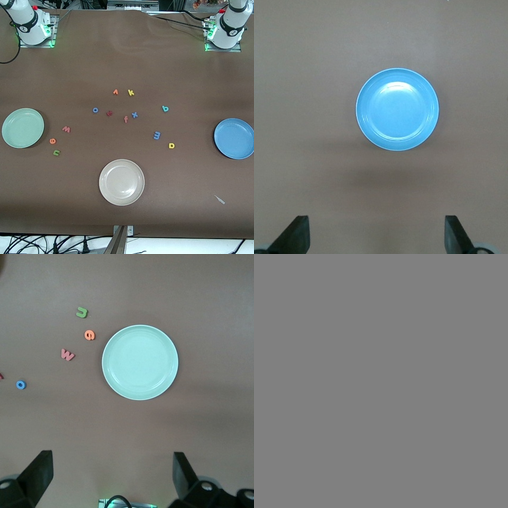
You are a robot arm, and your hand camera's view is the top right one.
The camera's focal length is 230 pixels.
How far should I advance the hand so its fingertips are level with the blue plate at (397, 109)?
411 millimeters.
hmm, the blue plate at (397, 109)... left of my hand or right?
Right.
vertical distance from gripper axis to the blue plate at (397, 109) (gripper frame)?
86 millimeters up.
